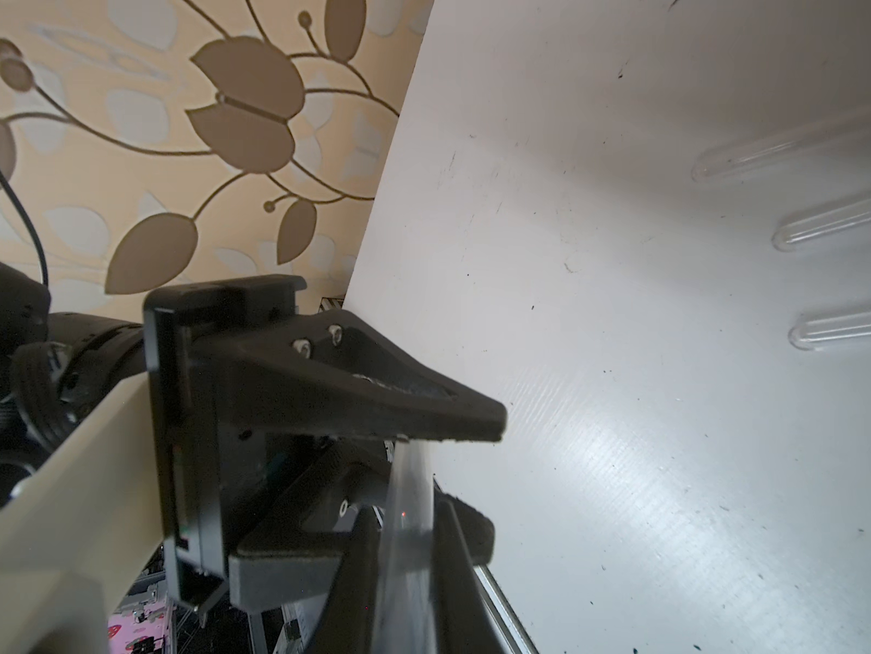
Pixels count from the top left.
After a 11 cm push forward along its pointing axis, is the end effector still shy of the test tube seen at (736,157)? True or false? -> True.
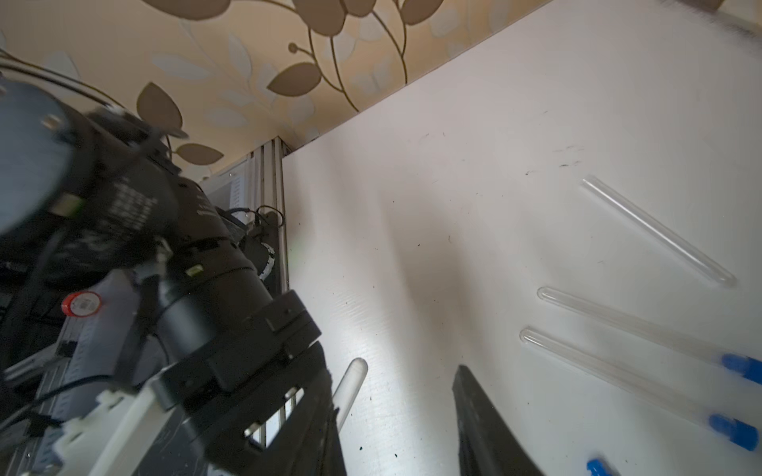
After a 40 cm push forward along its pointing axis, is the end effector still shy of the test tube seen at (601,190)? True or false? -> False.
